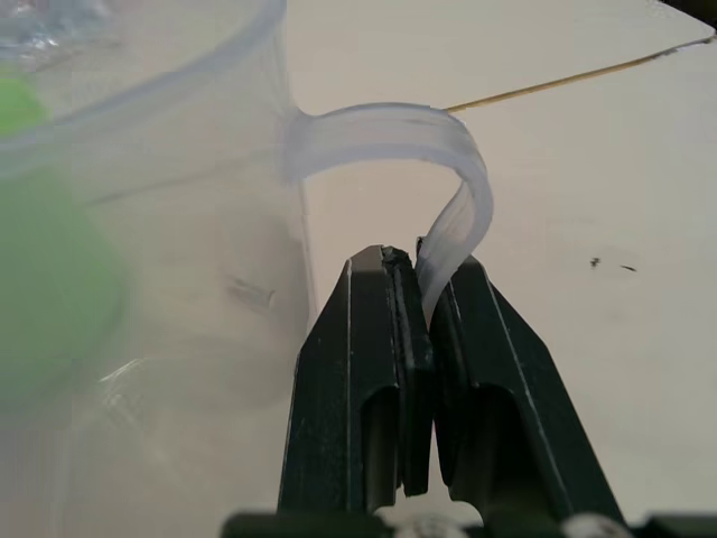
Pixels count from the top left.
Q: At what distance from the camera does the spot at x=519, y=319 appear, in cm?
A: 6.6 cm
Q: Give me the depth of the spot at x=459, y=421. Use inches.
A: 2.4 in
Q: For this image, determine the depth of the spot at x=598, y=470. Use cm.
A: 6.0 cm
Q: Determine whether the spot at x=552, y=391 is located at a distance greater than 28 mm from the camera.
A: yep
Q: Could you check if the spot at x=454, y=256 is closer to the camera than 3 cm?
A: nope
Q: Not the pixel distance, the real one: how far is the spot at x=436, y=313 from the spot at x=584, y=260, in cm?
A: 11.1 cm
